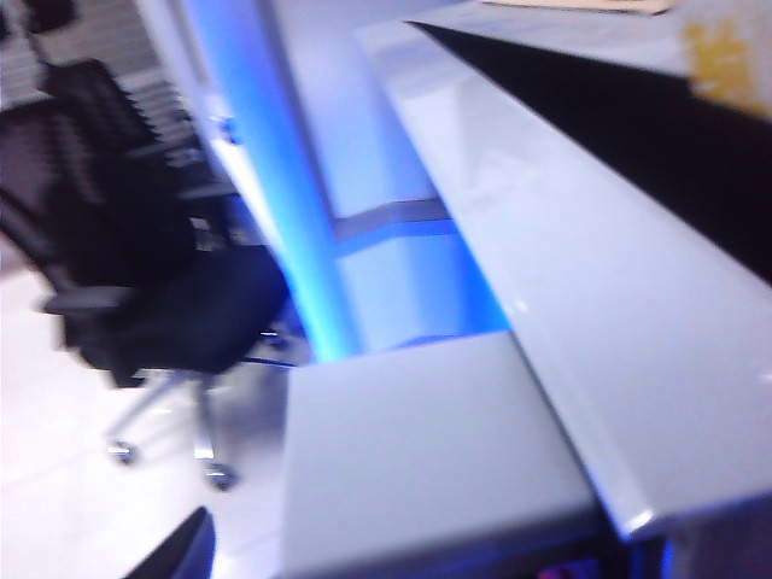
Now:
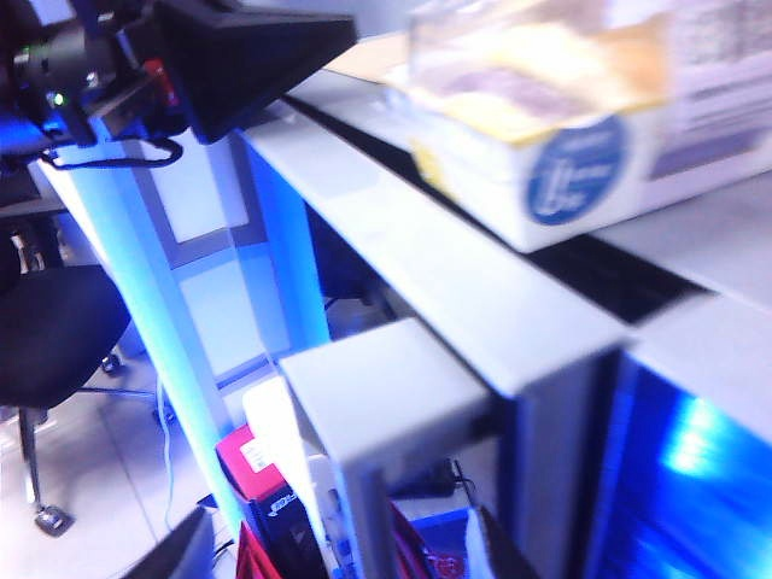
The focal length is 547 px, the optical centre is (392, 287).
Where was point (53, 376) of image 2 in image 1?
[226, 346]
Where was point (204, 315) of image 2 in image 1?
[363, 293]
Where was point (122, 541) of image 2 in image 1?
[279, 504]
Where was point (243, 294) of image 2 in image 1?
[401, 274]
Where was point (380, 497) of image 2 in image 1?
moved
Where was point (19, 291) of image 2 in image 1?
[200, 267]
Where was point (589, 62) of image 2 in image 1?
out of view
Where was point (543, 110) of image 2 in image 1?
out of view
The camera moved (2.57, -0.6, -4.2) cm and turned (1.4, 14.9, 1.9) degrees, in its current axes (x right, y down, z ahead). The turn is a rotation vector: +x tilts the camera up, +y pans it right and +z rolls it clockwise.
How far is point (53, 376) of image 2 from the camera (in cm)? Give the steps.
Same point in image 1: (226, 346)
Lens distortion: small
Without the rotation = (226, 346) rotated by (-1.4, -14.9, -1.9) degrees = (55, 377)
Shift in x = 55 - 53 = 2 px, too small to triangulate
Depth by eye ≈ 112.3 cm
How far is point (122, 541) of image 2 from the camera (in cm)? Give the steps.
Same point in image 1: (279, 504)
Lens distortion: small
Without the rotation = (279, 504) rotated by (-1.4, -14.9, -1.9) degrees = (125, 547)
Shift in y = 547 - 541 = 6 px, too small to triangulate
Depth by eye ≈ 117.5 cm
